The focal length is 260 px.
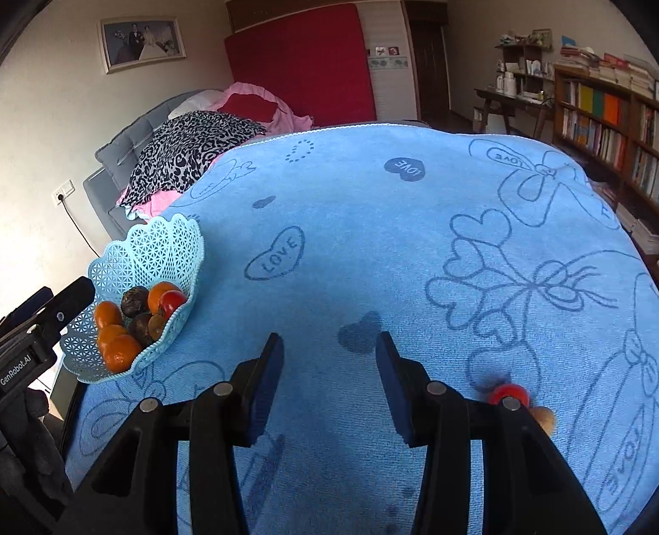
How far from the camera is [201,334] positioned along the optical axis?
209mm

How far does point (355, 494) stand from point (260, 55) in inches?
154.07

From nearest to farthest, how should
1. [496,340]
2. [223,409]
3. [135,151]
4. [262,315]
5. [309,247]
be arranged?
[223,409] < [496,340] < [262,315] < [309,247] < [135,151]

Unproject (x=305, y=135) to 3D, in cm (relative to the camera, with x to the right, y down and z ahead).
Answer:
(-5.1, -27.7, 49.2)

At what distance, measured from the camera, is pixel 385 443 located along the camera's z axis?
4.97 inches

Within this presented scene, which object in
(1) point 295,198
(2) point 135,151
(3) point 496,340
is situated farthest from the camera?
(2) point 135,151

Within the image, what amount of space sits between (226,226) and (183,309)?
0.18 m

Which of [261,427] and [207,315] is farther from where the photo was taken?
[207,315]

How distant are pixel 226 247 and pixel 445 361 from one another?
0.26 metres

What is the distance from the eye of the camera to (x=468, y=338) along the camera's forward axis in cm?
16.4

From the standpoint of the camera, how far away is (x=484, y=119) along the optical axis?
2.23 metres

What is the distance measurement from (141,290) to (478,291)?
1.090 ft

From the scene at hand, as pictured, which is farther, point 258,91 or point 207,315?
point 258,91

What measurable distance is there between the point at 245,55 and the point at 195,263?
3.78 metres

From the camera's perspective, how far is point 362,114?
2912 mm

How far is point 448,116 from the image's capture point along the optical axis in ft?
12.61

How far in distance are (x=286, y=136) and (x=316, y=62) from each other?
3.06 metres

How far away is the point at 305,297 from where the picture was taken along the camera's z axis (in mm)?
221

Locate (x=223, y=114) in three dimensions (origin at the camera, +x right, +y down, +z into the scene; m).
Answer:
(-0.677, -0.981, 1.353)

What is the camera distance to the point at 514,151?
34.5cm

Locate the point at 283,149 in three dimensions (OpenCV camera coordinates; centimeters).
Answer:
(-9.1, -23.4, 47.5)

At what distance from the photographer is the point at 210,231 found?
327 mm

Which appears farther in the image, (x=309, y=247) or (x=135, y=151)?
(x=135, y=151)
